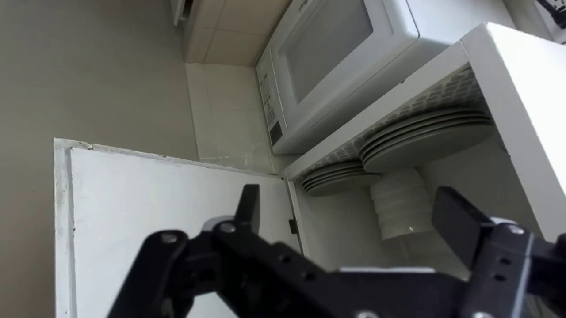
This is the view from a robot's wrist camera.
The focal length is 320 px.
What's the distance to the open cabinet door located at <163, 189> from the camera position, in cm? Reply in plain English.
Measured from the camera, the open cabinet door located at <163, 189> is 54.4 cm away.
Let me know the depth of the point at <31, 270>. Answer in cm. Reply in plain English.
Relative to the camera, the point at <31, 270> sits at a depth of 63.3 cm.
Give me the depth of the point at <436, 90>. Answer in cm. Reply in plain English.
Relative to the camera, the point at <436, 90> sits at a depth of 51.5 cm.
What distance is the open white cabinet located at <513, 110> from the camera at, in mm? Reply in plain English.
The open white cabinet located at <513, 110> is at a depth of 394 mm.
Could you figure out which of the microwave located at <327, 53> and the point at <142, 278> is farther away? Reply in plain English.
Checking the microwave located at <327, 53> against the point at <142, 278>, the farther from the camera turns out to be the microwave located at <327, 53>.
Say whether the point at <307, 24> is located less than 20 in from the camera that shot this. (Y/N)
N
